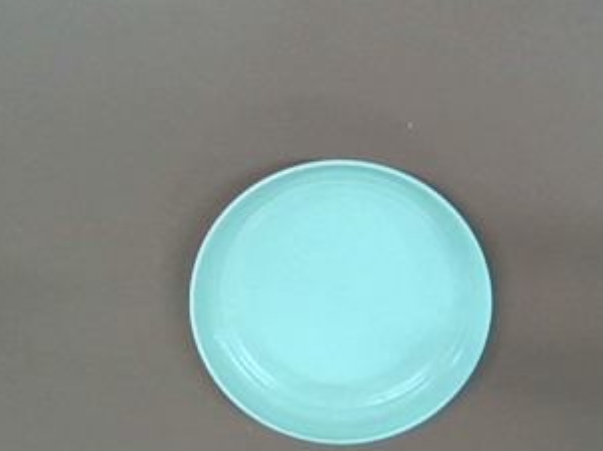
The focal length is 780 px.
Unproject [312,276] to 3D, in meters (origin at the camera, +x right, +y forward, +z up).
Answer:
(0.008, 0.528, -0.035)

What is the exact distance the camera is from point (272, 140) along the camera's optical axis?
0.510 metres

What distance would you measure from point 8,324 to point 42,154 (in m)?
0.125

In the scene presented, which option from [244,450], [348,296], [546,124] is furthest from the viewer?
[244,450]

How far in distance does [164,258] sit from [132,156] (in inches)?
2.81

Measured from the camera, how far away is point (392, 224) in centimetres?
51.4

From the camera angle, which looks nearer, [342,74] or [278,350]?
[342,74]

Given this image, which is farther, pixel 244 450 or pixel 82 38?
pixel 244 450

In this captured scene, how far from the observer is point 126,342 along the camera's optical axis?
554 millimetres

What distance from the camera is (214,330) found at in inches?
20.97

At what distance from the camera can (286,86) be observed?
1.645 ft

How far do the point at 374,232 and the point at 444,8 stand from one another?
0.493ft

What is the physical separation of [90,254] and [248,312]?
114mm

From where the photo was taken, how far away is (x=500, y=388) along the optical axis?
53.9 centimetres

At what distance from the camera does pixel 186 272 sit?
0.538 meters

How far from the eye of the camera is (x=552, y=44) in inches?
18.94

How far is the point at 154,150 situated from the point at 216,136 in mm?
42

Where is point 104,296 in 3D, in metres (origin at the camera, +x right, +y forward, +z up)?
(-0.134, 0.546, -0.049)

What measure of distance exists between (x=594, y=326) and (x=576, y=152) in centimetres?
12.4

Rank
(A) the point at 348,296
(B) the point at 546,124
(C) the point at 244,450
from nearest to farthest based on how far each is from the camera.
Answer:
(B) the point at 546,124 → (A) the point at 348,296 → (C) the point at 244,450

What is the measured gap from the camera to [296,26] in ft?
1.614

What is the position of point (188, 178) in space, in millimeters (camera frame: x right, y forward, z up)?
(-73, 522, 31)

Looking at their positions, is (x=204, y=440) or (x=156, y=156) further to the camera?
(x=204, y=440)
